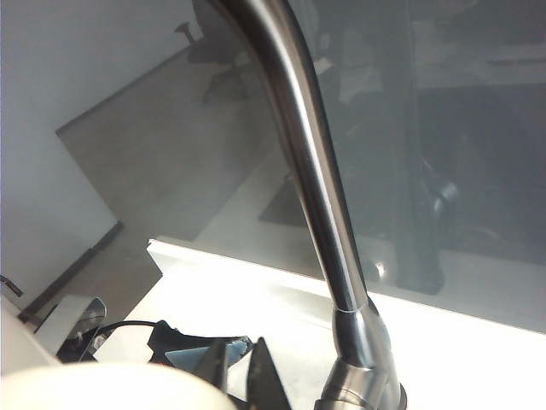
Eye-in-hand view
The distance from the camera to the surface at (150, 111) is 0.337 m.
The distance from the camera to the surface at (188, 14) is 0.253 m.
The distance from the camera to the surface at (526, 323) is 0.292 m.
